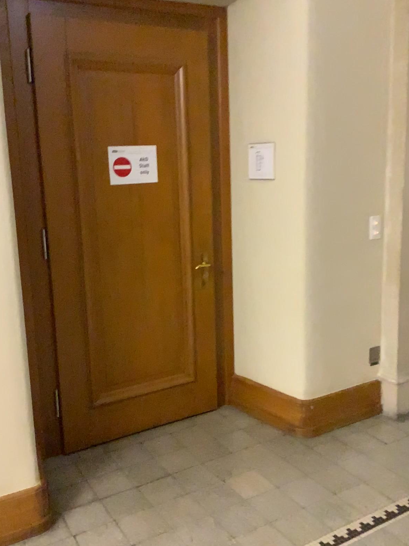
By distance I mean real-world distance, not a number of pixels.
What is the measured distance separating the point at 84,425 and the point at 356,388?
66.5 inches

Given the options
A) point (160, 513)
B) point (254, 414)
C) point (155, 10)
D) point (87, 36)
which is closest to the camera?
point (160, 513)

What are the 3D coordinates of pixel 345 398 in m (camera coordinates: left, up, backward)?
(-0.87, -0.78, -3.46)

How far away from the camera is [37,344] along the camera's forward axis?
3.05 metres

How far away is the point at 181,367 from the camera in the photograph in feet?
11.6

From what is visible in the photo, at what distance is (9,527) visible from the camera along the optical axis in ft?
8.03

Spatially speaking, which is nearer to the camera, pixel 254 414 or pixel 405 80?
pixel 405 80

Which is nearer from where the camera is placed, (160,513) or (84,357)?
(160,513)

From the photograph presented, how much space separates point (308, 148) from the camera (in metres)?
3.08

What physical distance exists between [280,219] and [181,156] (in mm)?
703

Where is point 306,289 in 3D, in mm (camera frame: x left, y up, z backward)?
(-591, -95, -3222)

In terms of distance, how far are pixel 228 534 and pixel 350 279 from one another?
1.64 metres

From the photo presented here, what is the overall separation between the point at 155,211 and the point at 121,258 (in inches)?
13.6

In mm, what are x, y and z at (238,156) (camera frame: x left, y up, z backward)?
(-212, 724, -3418)

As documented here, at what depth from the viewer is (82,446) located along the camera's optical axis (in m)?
3.24

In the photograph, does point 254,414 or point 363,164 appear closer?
point 363,164

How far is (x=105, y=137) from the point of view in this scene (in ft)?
9.95

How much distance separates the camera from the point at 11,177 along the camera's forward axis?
2.33 metres

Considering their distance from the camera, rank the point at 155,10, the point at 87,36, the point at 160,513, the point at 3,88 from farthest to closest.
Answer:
the point at 155,10 > the point at 87,36 > the point at 160,513 > the point at 3,88

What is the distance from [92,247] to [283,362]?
52.7 inches

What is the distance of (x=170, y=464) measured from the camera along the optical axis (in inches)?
121

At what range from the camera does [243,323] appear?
363 centimetres

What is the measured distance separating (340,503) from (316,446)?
0.56 m
